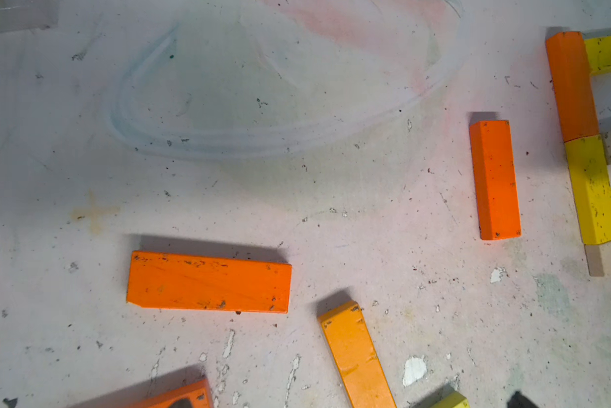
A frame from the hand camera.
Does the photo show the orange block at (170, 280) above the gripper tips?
Yep.

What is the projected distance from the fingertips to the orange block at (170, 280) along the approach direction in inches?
About 3.5 in.

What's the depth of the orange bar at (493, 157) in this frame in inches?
About 10.3 in.

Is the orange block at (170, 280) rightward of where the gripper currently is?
Nope.

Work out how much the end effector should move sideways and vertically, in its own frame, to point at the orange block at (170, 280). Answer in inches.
Left 4.0 in and down 1.2 in.

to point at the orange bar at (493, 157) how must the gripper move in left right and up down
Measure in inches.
Right 4.4 in and up 0.2 in.

